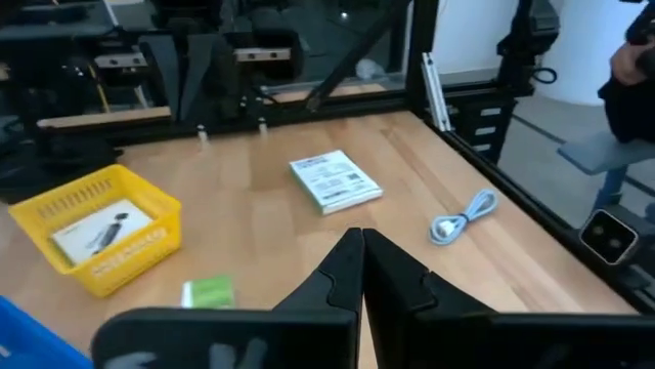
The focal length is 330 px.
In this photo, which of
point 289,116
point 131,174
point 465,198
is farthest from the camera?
point 289,116

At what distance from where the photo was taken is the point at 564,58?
9.194 feet

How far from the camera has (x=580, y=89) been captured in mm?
2786

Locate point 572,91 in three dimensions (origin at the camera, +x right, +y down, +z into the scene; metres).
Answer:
(2.096, -0.830, 2.837)

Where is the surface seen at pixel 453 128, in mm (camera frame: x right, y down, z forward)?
(266, -127, 714)

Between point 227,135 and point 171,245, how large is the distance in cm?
29.7

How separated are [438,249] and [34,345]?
0.362 metres

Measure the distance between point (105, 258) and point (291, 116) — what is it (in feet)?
1.347

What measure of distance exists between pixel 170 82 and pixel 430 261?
0.295m

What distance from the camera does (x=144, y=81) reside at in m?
0.306

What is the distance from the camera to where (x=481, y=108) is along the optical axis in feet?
2.294

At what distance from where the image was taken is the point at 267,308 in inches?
11.98

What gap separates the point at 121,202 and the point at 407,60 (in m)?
0.535

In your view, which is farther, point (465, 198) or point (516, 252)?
point (465, 198)

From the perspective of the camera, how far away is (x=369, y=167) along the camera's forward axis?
503 millimetres

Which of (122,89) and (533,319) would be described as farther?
(122,89)

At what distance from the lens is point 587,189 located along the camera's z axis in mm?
1807

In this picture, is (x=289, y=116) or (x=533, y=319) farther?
(x=289, y=116)

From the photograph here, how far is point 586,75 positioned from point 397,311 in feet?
11.536

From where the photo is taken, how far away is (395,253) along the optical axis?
0.276 ft

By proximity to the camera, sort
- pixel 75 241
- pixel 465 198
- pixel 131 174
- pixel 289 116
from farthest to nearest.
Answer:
1. pixel 289 116
2. pixel 465 198
3. pixel 131 174
4. pixel 75 241

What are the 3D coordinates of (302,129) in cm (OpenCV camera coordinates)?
(-5.3, -10.8, 62.0)

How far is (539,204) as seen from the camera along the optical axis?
413mm
